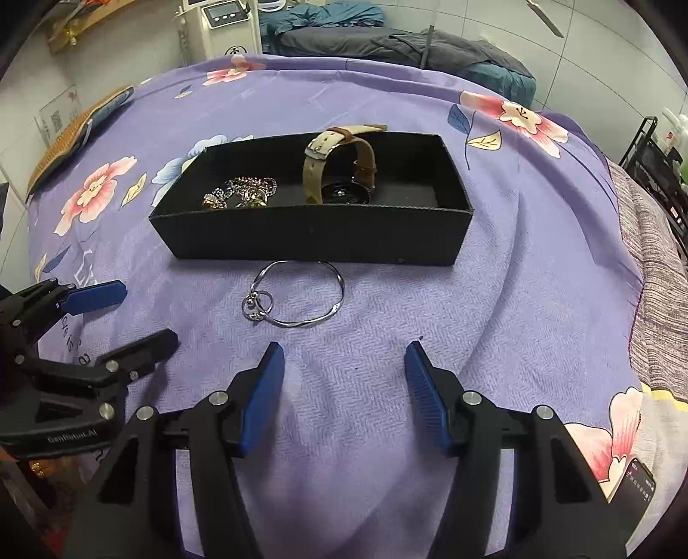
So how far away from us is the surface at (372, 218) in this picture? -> Depth: 12.6 centimetres.
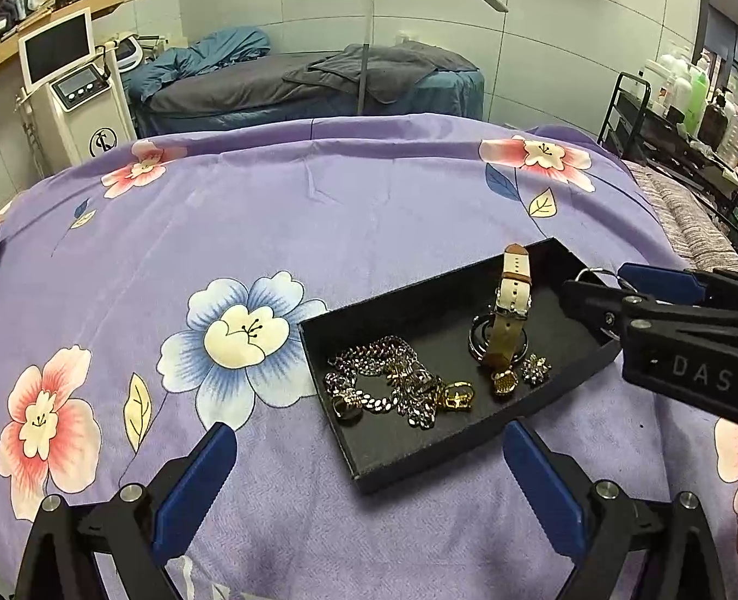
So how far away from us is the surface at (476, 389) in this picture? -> Depth: 19.0 centimetres.
